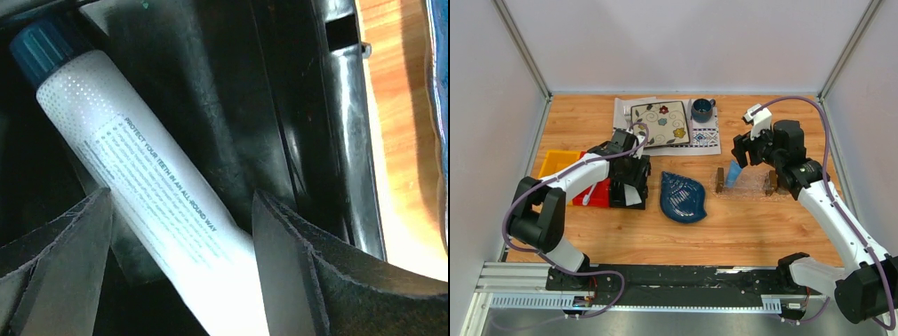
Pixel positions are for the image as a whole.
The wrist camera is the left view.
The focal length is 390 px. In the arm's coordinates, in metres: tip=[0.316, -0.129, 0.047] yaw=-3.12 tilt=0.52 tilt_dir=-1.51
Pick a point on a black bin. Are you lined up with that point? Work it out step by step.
Black bin: at (334, 119)
Where the gripper would land: (181, 194)
Error right in the picture ≈ 0.040 m
Error up in the picture ≈ 0.042 m
Picture right, in the arm's axes = (cos(yaw), sin(yaw)) = (cos(-3.12), sin(-3.12)) = (-1.000, -0.022)
Picture up, in the arm's axes = (-sin(yaw), cos(yaw)) = (0.022, -1.000)
Move = error right × picture right + error up × picture up = 0.040 × (-1.000, -0.022) + 0.042 × (0.022, -1.000) = (-0.039, -0.043) m
Goal = tip + move = (0.316, -0.129) + (-0.039, -0.043) = (0.277, -0.172) m
Distance to move = √((-0.039)² + (-0.043)²) = 0.058 m
Lined up (within 0.02 m)? 0.058 ≥ 0.02, so no
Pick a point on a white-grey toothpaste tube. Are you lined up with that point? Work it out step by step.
White-grey toothpaste tube: at (143, 177)
Where the gripper would land: (181, 194)
Error right in the picture ≈ -0.013 m
Error up in the picture ≈ 0.009 m
Picture right, in the arm's axes = (cos(yaw), sin(yaw)) = (cos(-3.12), sin(-3.12)) = (-1.000, -0.022)
Picture up, in the arm's axes = (-sin(yaw), cos(yaw)) = (0.022, -1.000)
Move = error right × picture right + error up × picture up = -0.013 × (-1.000, -0.022) + 0.009 × (0.022, -1.000) = (0.013, -0.009) m
Goal = tip + move = (0.316, -0.129) + (0.013, -0.009) = (0.329, -0.138) m
Distance to move = √(0.013² + (-0.009)²) = 0.016 m
Lined up (within 0.02 m)? 0.016 < 0.02, so yes
